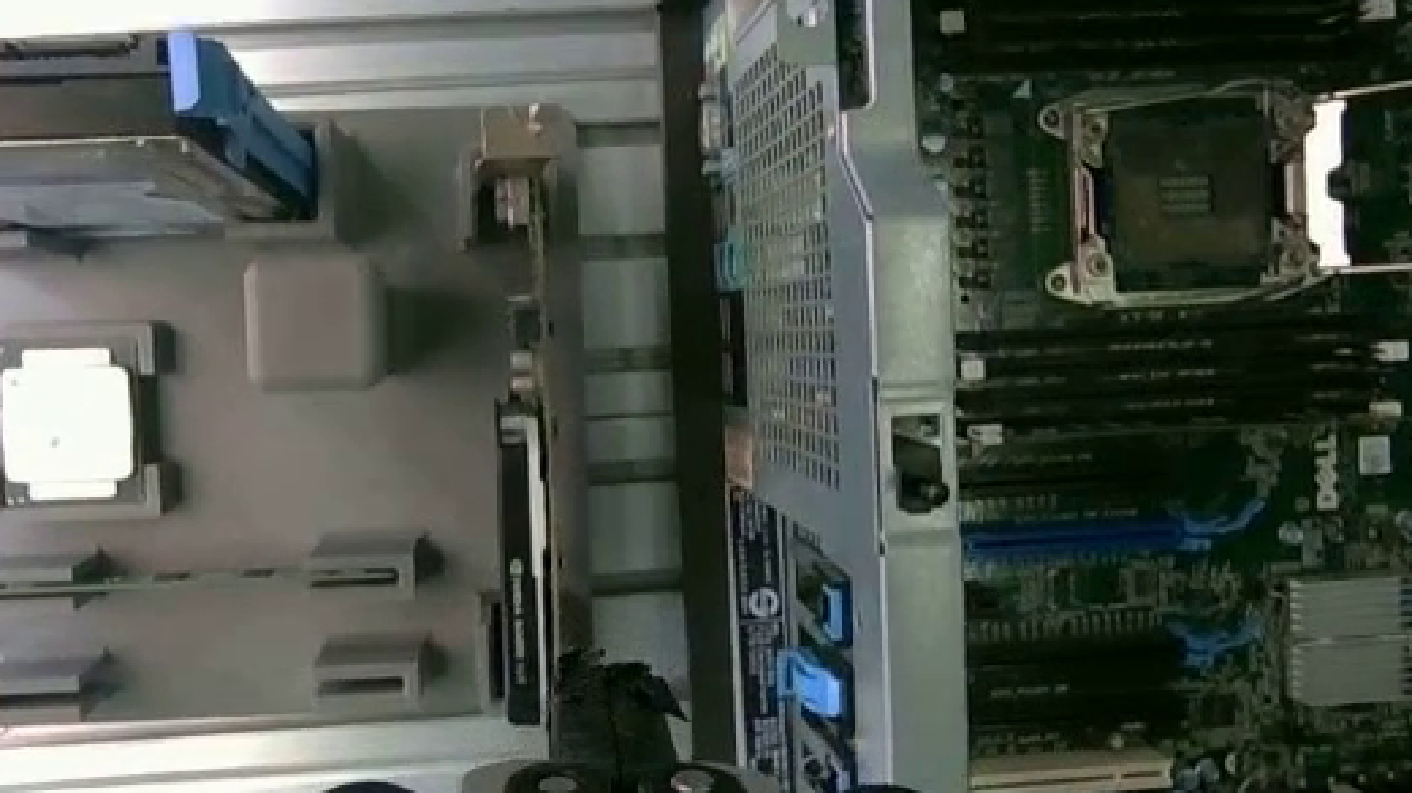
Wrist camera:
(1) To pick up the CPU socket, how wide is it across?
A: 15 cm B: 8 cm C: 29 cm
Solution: B: 8 cm
